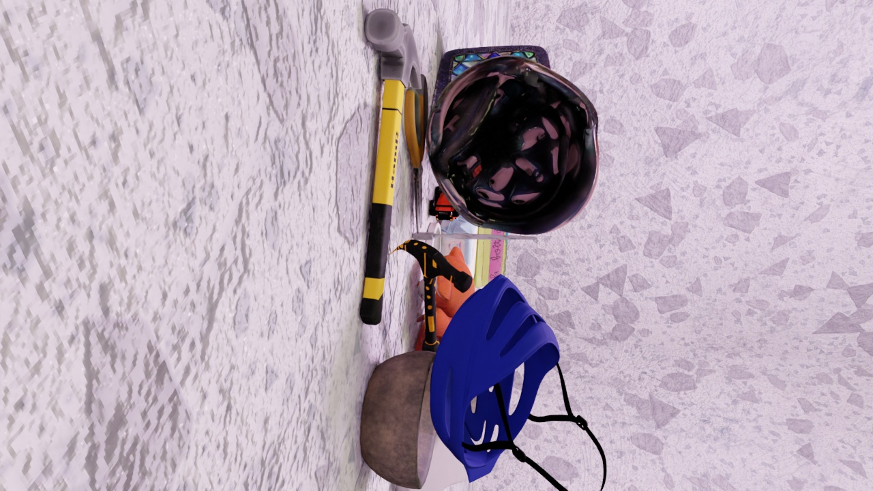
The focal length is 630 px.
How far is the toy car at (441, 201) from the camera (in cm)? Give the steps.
Opposite edges: (434, 188), (456, 218)
True span across the view: about 6.4 cm
Span in the image = sqrt((456 - 434)^2 + (218 - 188)^2) = 37 px
Distance = focal length * true span / span in the image = 630 * 6.4 / 37 = 109.0 cm
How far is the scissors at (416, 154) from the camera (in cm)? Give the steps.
Opposite edges: (424, 75), (415, 229)
True span across the view: about 21.1 cm
Span in the image = sqrt((424 - 415)^2 + (229 - 75)^2) = 154 px
Distance = focal length * true span / span in the image = 630 * 21.1 / 154 = 86.3 cm
